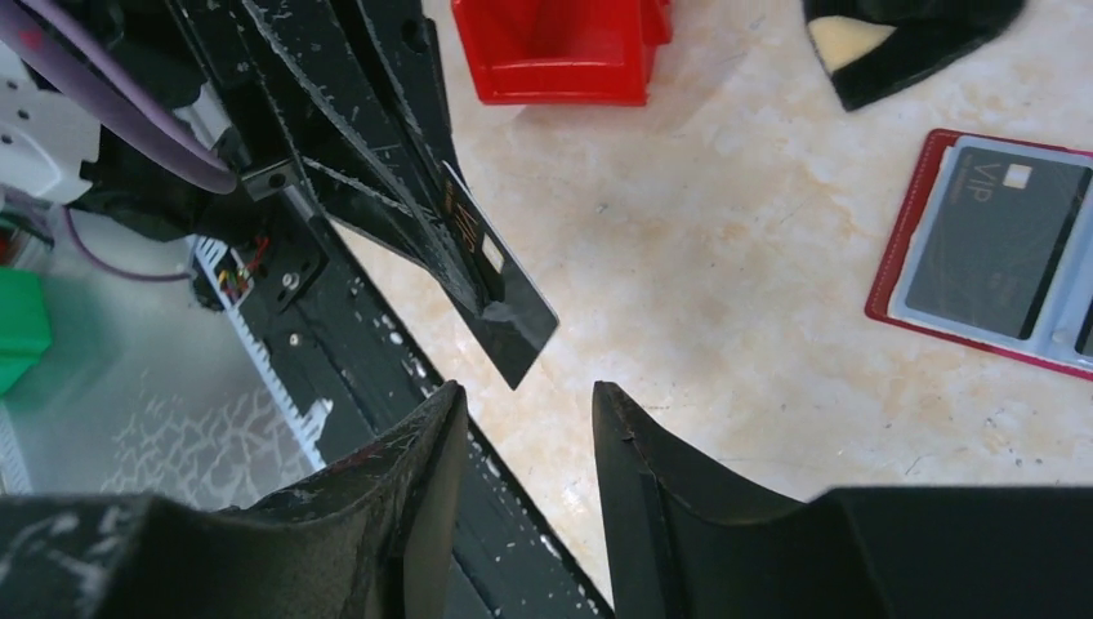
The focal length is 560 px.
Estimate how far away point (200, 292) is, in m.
0.528
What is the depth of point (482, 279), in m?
0.168
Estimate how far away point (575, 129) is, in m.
0.383
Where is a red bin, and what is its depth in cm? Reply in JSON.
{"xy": [585, 61], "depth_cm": 33.3}
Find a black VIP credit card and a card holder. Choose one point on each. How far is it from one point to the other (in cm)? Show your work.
Black VIP credit card: at (1011, 199), depth ≈ 26.6 cm
Card holder: at (985, 274), depth ≈ 26.7 cm
Gap across the image ≈ 3.8 cm
Depth gap = 26.7 − 26.6 = 0.1 cm
Straight-line distance = √(gap across the image² + depth gap²) = √(3.8² + 0.1²) = 3.8 cm
